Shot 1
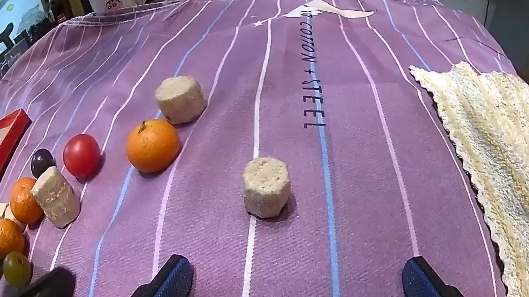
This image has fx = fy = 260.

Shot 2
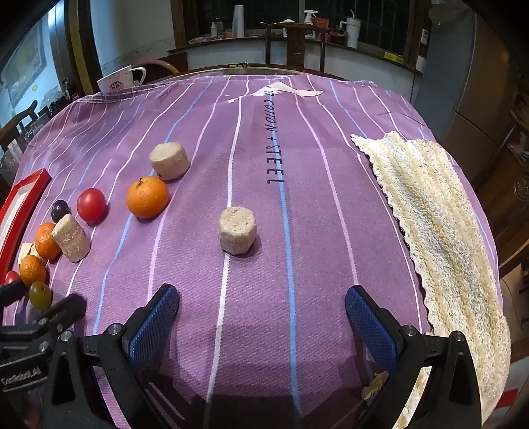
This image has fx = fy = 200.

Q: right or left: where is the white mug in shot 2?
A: left
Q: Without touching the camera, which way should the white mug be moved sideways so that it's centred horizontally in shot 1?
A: right
